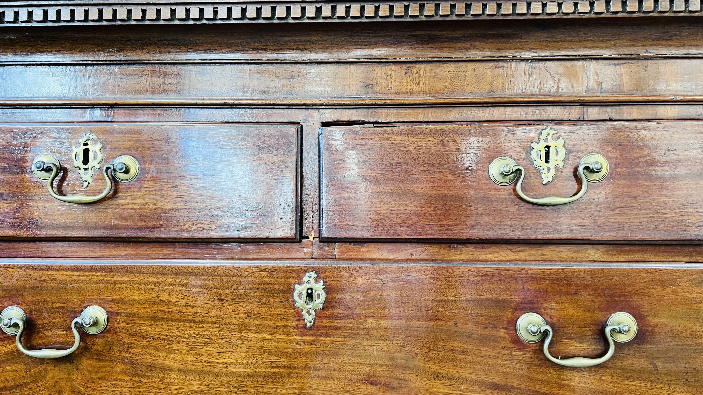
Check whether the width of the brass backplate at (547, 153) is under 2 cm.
no
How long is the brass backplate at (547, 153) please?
around 6.2 cm
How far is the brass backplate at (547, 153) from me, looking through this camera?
around 52.6 cm
